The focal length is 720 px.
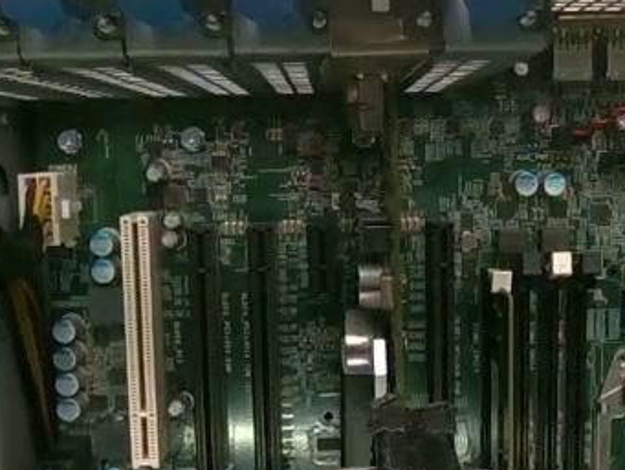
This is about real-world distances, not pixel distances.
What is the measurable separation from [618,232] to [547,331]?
0.142 feet

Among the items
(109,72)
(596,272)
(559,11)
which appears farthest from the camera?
(596,272)

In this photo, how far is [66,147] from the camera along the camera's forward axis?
0.25m

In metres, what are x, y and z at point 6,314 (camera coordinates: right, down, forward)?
(-0.098, 0.026, 0.241)

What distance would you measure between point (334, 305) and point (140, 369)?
68 mm

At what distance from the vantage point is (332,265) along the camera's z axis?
0.25m

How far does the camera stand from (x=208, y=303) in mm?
250

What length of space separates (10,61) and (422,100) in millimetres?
139

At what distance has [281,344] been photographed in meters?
0.26

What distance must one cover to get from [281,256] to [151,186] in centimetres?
5.0

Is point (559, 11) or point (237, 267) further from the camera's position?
point (237, 267)

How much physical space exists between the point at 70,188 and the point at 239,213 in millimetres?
56

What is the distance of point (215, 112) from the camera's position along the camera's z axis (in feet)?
0.81

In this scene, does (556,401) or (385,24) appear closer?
(385,24)

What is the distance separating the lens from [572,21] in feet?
0.69

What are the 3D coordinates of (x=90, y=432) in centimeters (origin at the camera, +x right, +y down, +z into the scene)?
(-7.7, 6.9, 26.1)

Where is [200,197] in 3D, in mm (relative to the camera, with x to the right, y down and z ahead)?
(-38, -13, 251)

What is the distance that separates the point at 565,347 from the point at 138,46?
182 millimetres

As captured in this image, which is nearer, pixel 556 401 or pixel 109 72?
pixel 109 72

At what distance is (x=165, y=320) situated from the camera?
0.842 feet

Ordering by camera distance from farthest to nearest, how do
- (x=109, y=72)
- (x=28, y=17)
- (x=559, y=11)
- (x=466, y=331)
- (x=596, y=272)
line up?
(x=466, y=331), (x=596, y=272), (x=559, y=11), (x=109, y=72), (x=28, y=17)

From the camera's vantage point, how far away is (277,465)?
0.26 m

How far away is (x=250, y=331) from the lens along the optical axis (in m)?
0.26
